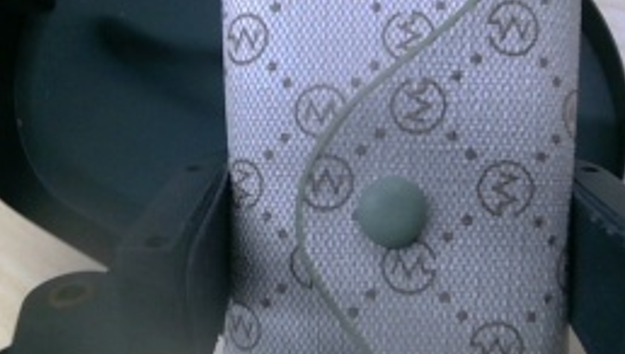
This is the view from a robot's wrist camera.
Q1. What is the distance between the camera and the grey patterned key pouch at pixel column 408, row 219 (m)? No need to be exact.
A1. 0.08 m.

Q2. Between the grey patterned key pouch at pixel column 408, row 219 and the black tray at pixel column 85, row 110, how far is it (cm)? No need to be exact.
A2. roughly 22 cm

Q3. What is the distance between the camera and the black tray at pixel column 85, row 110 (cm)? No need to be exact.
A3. About 26 cm.

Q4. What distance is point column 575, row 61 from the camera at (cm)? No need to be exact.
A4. About 8 cm.

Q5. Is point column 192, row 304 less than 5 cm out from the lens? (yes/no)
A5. no

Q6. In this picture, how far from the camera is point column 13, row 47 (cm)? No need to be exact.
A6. Roughly 28 cm.

